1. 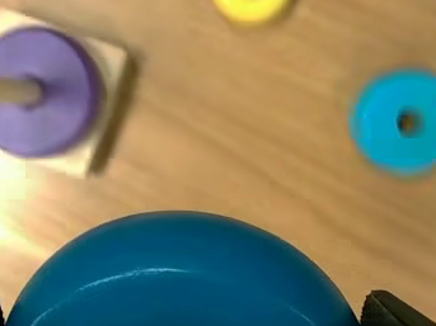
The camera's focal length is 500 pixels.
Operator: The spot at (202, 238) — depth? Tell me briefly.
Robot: 3.3 inches or so.
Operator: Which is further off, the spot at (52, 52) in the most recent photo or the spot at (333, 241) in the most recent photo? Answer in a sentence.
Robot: The spot at (333, 241) in the most recent photo, it's more distant.
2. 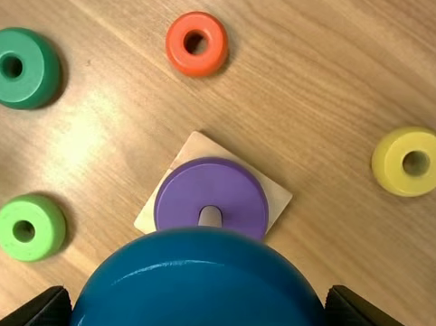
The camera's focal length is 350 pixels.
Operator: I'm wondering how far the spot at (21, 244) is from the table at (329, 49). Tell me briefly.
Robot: Best guess: 10.7 inches.
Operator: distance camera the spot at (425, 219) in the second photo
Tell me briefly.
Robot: 10.6 inches.
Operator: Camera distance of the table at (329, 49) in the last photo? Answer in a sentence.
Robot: It's roughly 10.2 inches from the lens.
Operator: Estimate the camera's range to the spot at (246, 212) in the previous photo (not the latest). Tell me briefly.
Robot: About 12.7 inches.
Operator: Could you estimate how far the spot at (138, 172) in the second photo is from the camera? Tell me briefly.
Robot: Looks like 10.6 inches.
